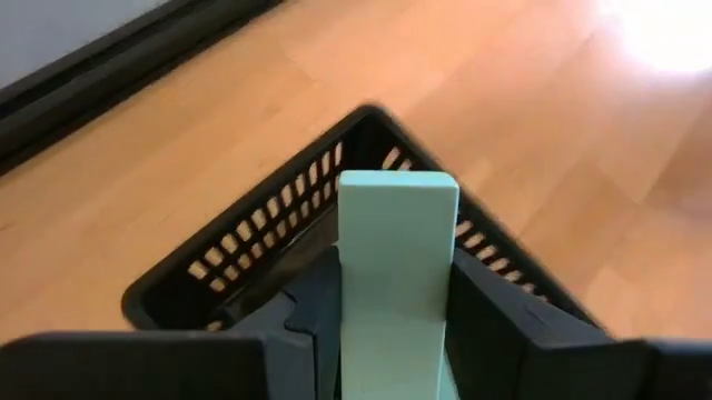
Q: Is pixel 455,87 nearer the camera than pixel 241,145, or is it the reverse?
A: Pixel 241,145
Q: Would you say pixel 643,276 sits under 39 centimetres away from the camera?
A: Yes
Q: Pixel 296,232 — depth?
A: About 17.6 centimetres
